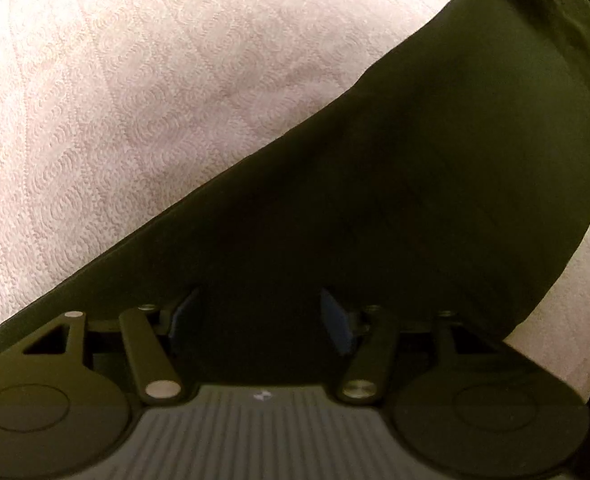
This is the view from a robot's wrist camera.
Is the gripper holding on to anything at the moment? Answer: No, nothing is held between its fingers, though they are over the dark fabric and it's hard to tell whether they touch it.
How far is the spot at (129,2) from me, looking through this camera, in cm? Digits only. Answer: 17.4
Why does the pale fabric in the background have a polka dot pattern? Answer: The pale fabric doesn't have polka dots; it has a textured pattern of curved, swirling lines.
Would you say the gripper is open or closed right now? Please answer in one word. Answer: Open
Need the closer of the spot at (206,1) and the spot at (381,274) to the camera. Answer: spot at (381,274)
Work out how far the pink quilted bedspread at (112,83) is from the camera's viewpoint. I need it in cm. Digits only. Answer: 16.2
